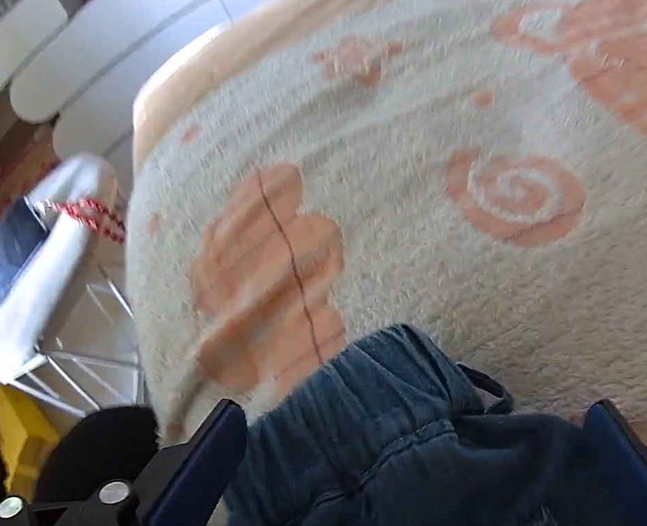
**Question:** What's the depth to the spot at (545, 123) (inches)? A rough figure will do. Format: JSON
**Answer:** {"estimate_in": 8}

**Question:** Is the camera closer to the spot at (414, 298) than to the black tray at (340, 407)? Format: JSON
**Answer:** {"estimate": null}

